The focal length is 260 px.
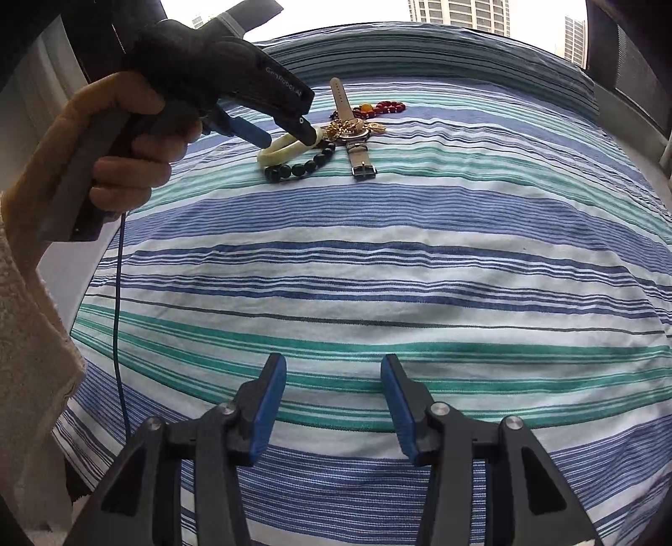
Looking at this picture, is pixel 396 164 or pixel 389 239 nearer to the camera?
pixel 389 239

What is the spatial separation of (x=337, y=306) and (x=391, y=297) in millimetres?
32

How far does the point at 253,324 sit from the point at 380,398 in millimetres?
89

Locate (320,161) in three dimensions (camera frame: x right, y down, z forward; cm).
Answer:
(-1.2, -12.4, 22.7)

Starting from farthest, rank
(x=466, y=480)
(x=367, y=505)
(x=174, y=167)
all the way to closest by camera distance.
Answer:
1. (x=174, y=167)
2. (x=367, y=505)
3. (x=466, y=480)

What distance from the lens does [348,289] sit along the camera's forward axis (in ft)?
0.515

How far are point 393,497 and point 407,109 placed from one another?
0.401 meters

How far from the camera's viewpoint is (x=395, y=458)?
0.103 m

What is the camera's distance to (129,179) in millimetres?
98

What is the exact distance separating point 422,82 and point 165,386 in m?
0.569

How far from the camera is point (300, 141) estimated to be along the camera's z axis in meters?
0.203

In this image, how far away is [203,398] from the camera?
0.447 feet

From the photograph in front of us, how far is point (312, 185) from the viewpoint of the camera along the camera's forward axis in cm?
21.8

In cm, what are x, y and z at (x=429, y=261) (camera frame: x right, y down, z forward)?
(6.2, -1.9, 15.7)

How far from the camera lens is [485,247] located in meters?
0.153

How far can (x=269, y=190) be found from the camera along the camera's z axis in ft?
0.746

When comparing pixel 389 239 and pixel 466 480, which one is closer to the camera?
pixel 466 480
